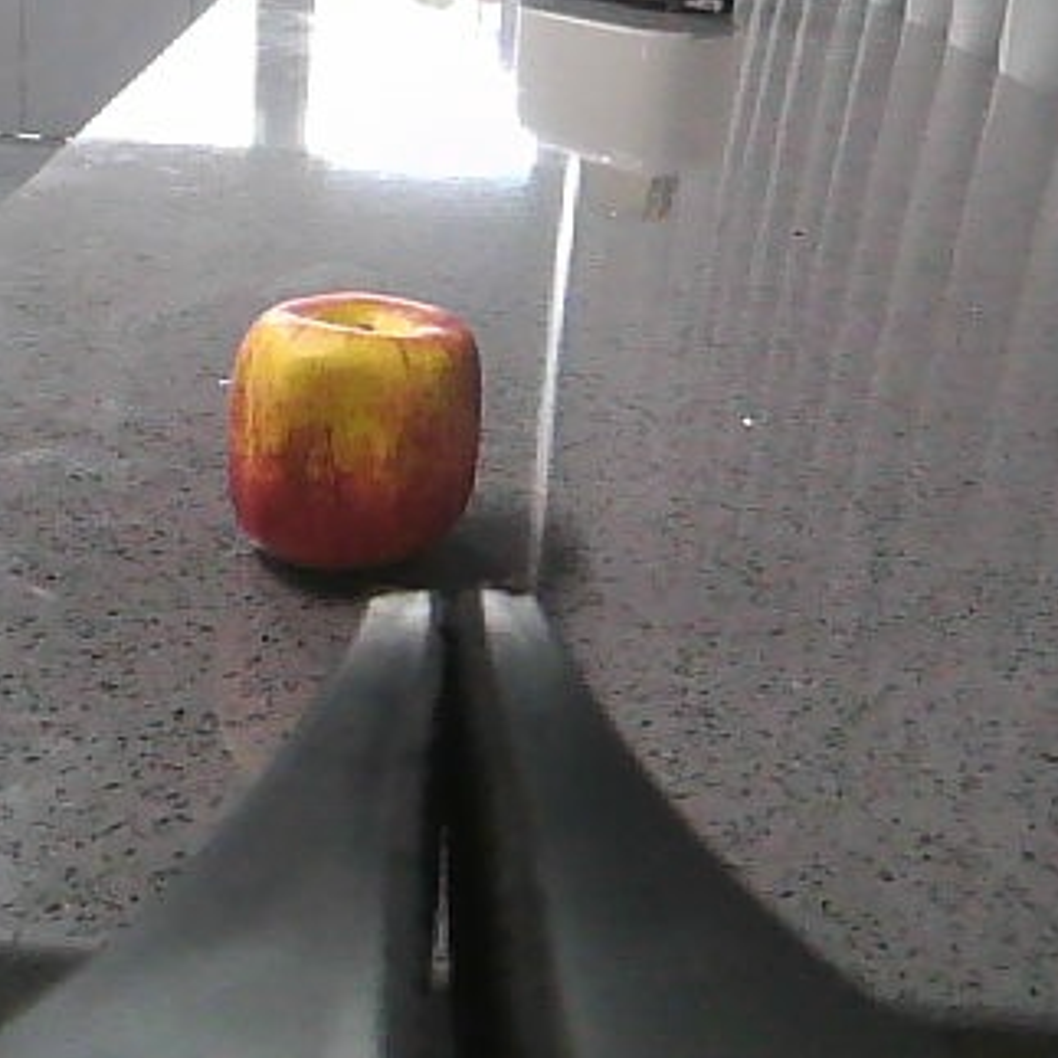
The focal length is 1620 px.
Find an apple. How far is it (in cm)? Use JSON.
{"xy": [352, 420], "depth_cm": 40.5}
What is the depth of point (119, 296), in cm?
64.3
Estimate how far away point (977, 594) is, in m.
0.452
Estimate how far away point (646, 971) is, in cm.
7.4
